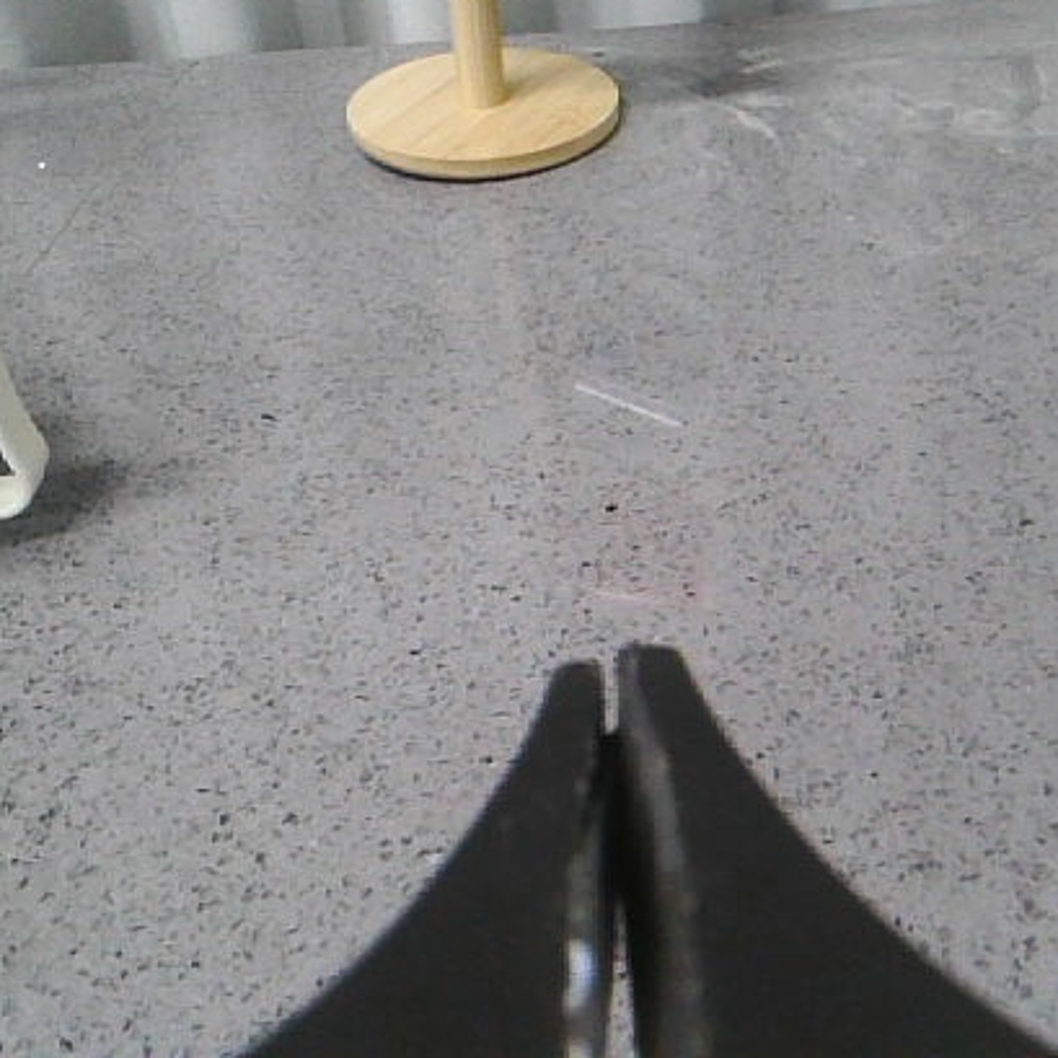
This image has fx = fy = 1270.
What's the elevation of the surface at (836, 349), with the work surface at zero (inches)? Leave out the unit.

0.0

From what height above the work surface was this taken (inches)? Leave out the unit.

9.2

